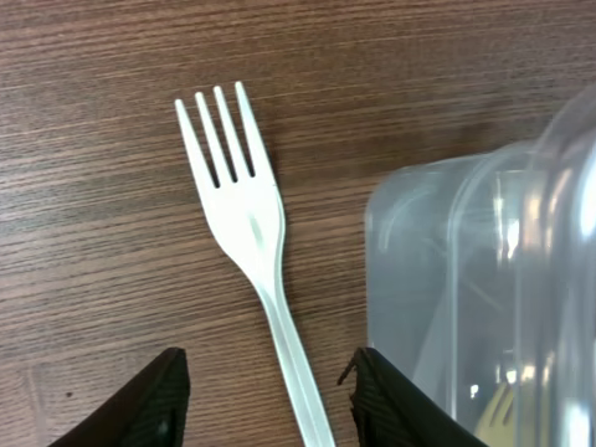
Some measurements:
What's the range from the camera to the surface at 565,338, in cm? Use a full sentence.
The camera sees the surface at 565,338 at a depth of 16.8 cm.

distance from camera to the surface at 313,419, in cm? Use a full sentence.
Measured from the camera, the surface at 313,419 is 15.6 cm away.

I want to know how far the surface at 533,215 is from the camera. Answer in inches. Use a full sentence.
The surface at 533,215 appears at a camera distance of 6.4 in.

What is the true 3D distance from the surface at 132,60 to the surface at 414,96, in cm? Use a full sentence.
The estimated distance from the surface at 414,96 to the surface at 132,60 is 10.1 cm.

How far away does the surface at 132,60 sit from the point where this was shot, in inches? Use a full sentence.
Seen from the camera, the surface at 132,60 lies at a depth of 5.3 in.

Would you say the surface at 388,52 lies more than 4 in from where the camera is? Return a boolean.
True

